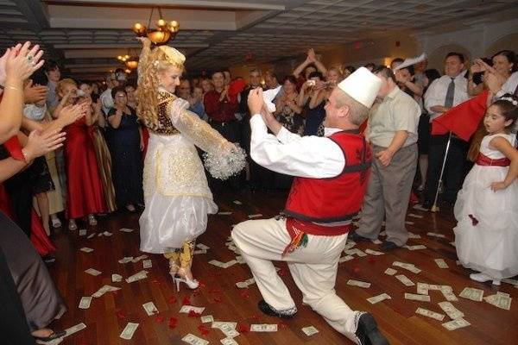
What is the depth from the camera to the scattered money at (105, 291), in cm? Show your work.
Edges: (92, 297), (119, 287)
Real size across the view ~ 25.2 cm
Apparent size = sqrt((119 - 92)**2 + (297 - 287)**2) = 29 px
Focal length ~ 370 px
Distance = focal length * real size / apparent size = 370 * 25.2 / 29 = 321.5 cm
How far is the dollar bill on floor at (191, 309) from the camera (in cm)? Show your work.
Edges: (180, 308), (203, 310)
Real size across the view ~ 18.5 cm
Apparent size = sqrt((203 - 180)**2 + (310 - 308)**2) = 23 px
Distance = focal length * real size / apparent size = 370 * 18.5 / 23 = 297.6 cm
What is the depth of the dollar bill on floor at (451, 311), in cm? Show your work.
Edges: (440, 302), (460, 318)
Real size across the view ~ 19.4 cm
Apparent size = sqrt((460 - 440)**2 + (318 - 302)**2) = 26 px
Distance = focal length * real size / apparent size = 370 * 19.4 / 26 = 276.1 cm
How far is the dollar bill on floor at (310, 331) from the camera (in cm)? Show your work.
Edges: (301, 330), (318, 330)
Real size across the view ~ 11.8 cm
Apparent size = 318 - 301 = 17 px
Distance = focal length * real size / apparent size = 370 * 11.8 / 17 = 256.8 cm
